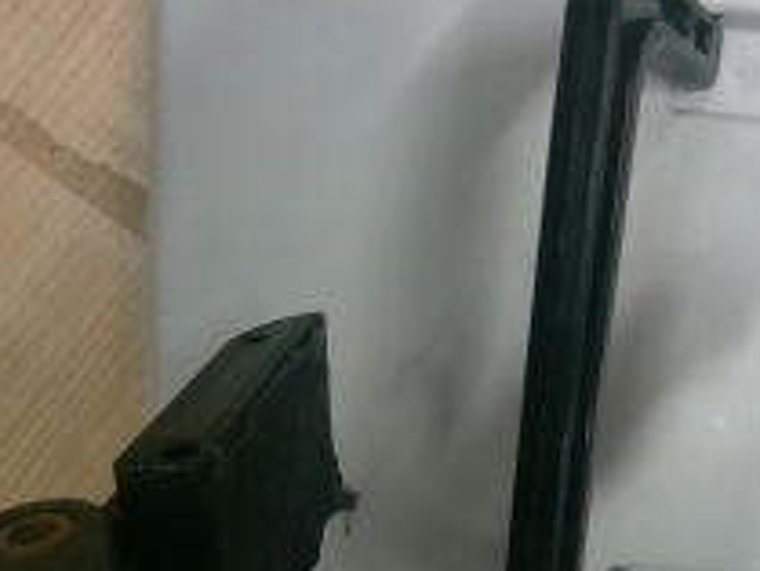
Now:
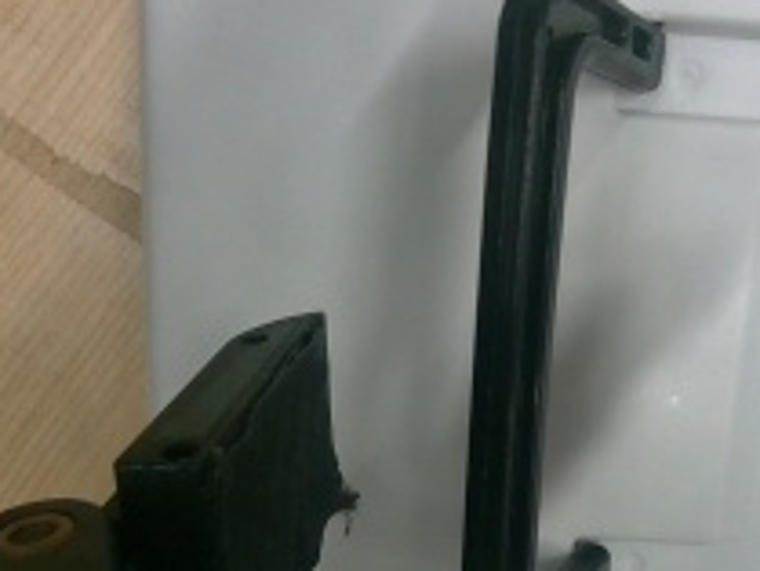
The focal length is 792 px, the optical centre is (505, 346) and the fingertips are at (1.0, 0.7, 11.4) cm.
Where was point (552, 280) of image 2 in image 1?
[612, 285]
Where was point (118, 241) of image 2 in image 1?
[118, 236]
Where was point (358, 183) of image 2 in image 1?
[385, 177]
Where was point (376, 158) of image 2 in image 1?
[406, 150]
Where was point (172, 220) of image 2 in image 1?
[179, 214]
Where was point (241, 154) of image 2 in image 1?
[258, 144]
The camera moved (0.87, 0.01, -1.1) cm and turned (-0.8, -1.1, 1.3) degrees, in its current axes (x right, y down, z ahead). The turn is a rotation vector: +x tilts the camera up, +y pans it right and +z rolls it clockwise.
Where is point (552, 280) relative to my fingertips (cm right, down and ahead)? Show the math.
In image 1: (612, 285)
Lens distortion: small
Corrected for the turn = (612, 285) rotated by (0.8, 1.1, -1.3) degrees = (626, 271)
Shift in x = 626 - 552 = 74 px
Pixels from centre = 626 - 505 = 121 px
Depth = (focal length × move right - pixels from centre × move ahead) / shift = (792 × 0.87 - 121 × (-1.1)) / 74 = (689.04 - (-133.1)) / 74 = 822.14 / 74 = 11.1 cm
Right of the camera = (x - centre x) × depth / focal length = (552 - 505) × 11.1 / 792 = 0.7 cm
Down from the camera = (y - centre y) × depth / focal length = (280 - 346) × 11.1 / 792 = -0.9 cm
From the fingertips = (right, down, depth) - fingertips = (0.7, -0.9, 11.1) - (1.0, 0.7, 11.4) = (-0.3, -1.6, -0.3) cm
Would the fingertips close on that exact spot? maybe
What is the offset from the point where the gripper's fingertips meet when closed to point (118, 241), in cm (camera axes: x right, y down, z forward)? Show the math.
In image 1: (118, 236)
Lens distortion: small, but the parallax is too slight for a reliable depth
Depth by eye ≈ 17.2 cm
Right of the camera = (x - centre x) × depth / focal length = (118 - 505) × 17.2 / 792 = -8.4 cm
Down from the camera = (y - centre y) × depth / focal length = (241 - 346) × 17.2 / 792 = -2.3 cm
From the fingertips = (right, down, depth) - fingertips = (-8.4, -2.3, 17.2) - (1.0, 0.7, 11.4) = (-9.4, -3.0, 5.8) cm
Would the fingertips close on that exact spot? no
